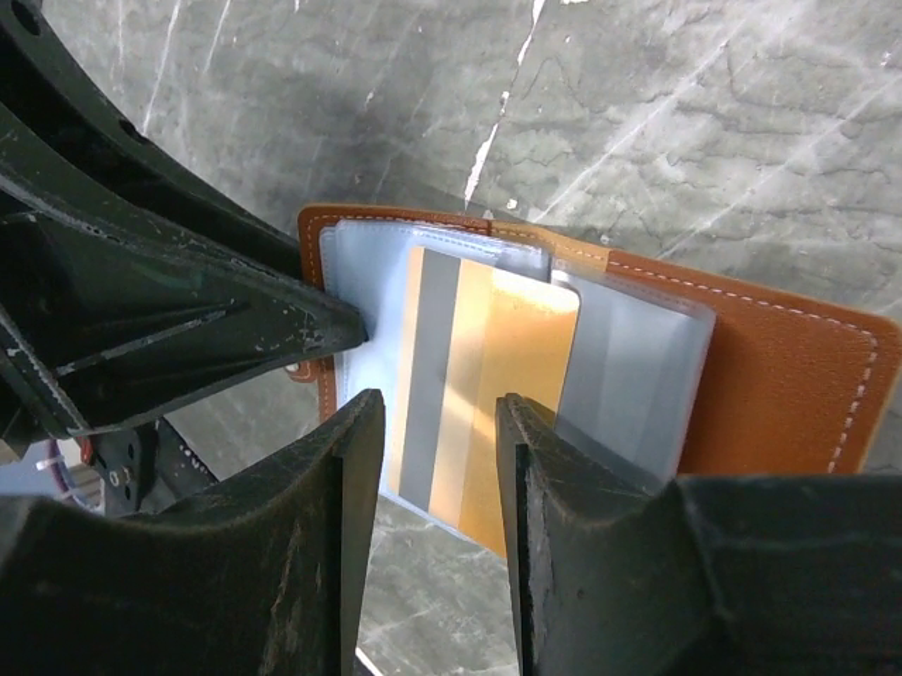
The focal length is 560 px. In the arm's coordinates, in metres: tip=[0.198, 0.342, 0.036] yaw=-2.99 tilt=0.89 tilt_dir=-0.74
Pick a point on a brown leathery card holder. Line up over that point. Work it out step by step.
Brown leathery card holder: pixel (799, 372)
Where the gripper would land: (475, 386)
Offset right in the image ≈ 0.077 m
Offset up in the image ≈ 0.016 m
Image right, in the arm's axes = (cos(yaw), sin(yaw)) = (cos(-2.99), sin(-2.99)) = (-0.989, -0.151)
Image up, in the arm's axes = (-sin(yaw), cos(yaw)) = (0.151, -0.989)
Move = offset right · image right + offset up · image up = 0.077 · (-0.989, -0.151) + 0.016 · (0.151, -0.989) = (-0.074, -0.027) m
Goal = tip + move = (0.198, 0.342) + (-0.074, -0.027) = (0.124, 0.315) m
Distance to move = √((-0.074)² + (-0.027)²) = 0.079 m
Already lined up (within 0.02 m)? 0.079 ≥ 0.02, so no
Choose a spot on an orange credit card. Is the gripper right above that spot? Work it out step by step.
Orange credit card: pixel (489, 331)
Where the gripper would land: (475, 386)
Offset right in the image ≈ 0.005 m
Offset up in the image ≈ 0.017 m
Image right, in the arm's axes = (cos(yaw), sin(yaw)) = (cos(-2.99), sin(-2.99)) = (-0.989, -0.151)
Image up, in the arm's axes = (-sin(yaw), cos(yaw)) = (0.151, -0.989)
Move = offset right · image right + offset up · image up = 0.005 · (-0.989, -0.151) + 0.017 · (0.151, -0.989) = (-0.002, -0.018) m
Goal = tip + move = (0.198, 0.342) + (-0.002, -0.018) = (0.196, 0.324) m
Distance to move = √((-0.002)² + (-0.018)²) = 0.018 m
Lined up (within 0.02 m)? 0.018 < 0.02, so yes
